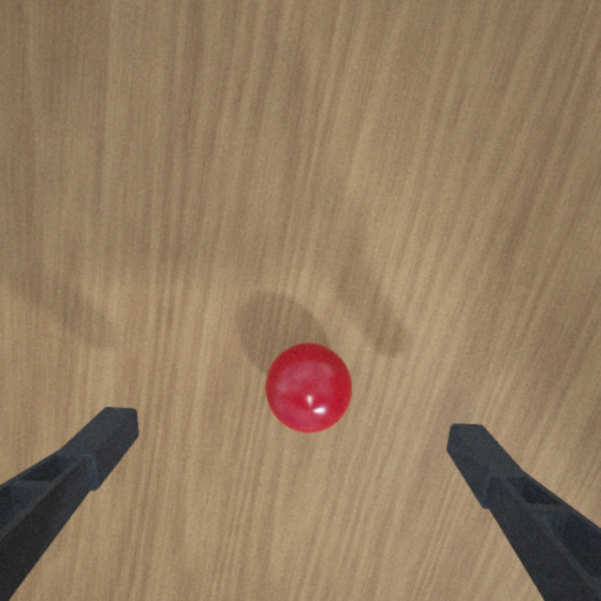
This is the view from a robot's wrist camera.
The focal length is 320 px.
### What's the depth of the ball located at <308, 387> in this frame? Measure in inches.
Somewhere near 3.8 inches.

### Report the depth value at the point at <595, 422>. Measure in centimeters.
Maybe 13.2 centimeters.

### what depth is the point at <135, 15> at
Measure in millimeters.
Depth: 98 millimeters.

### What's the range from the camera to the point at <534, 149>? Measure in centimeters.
Maybe 10.8 centimeters.

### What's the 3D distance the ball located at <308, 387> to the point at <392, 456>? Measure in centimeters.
approx 6.6 centimeters

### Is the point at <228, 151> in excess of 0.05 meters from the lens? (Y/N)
Y.

